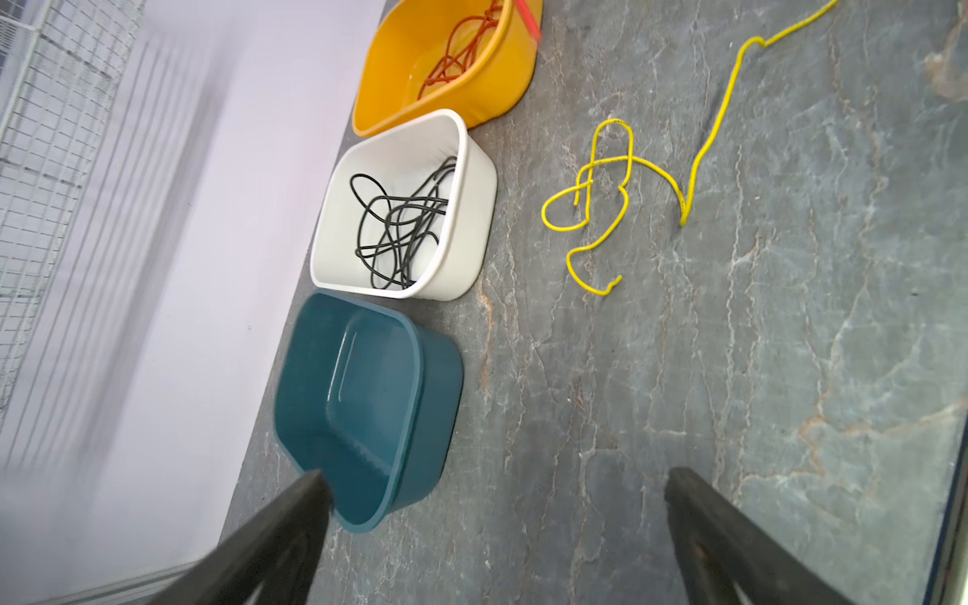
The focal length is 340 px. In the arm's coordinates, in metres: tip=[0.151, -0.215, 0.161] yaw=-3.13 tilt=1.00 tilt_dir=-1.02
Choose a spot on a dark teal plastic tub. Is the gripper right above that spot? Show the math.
Dark teal plastic tub: at (371, 381)
Going straight down, the gripper lands at: (643, 456)
Offset right in the image ≈ -0.291 m
Offset up in the image ≈ 0.065 m
Image right, in the arm's axes = (cos(yaw), sin(yaw)) = (cos(-3.13), sin(-3.13)) = (-1.000, -0.012)
Image up, in the arm's axes = (-sin(yaw), cos(yaw)) = (0.012, -1.000)
Move = offset right * image right + offset up * image up = -0.291 * (-1.000, -0.012) + 0.065 * (0.012, -1.000) = (0.292, -0.062) m
Target = tip + move = (0.151, -0.215) + (0.292, -0.062) = (0.443, -0.277) m
Length of the move = sqrt(0.292^2 + (-0.062)^2) = 0.299 m
Lined up (within 0.02 m)? 0.299 >= 0.02, so no
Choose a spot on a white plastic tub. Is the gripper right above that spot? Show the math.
White plastic tub: at (401, 154)
Going straight down, the gripper lands at: (643, 456)
Offset right in the image ≈ -0.205 m
Offset up in the image ≈ 0.290 m
Image right, in the arm's axes = (cos(yaw), sin(yaw)) = (cos(-3.13), sin(-3.13)) = (-1.000, -0.012)
Image up, in the arm's axes = (-sin(yaw), cos(yaw)) = (0.012, -1.000)
Move = offset right * image right + offset up * image up = -0.205 * (-1.000, -0.012) + 0.290 * (0.012, -1.000) = (0.208, -0.288) m
Target = tip + move = (0.151, -0.215) + (0.208, -0.288) = (0.359, -0.503) m
Length of the move = sqrt(0.208^2 + (-0.288)^2) = 0.355 m
Lined up (within 0.02 m)? 0.355 >= 0.02, so no
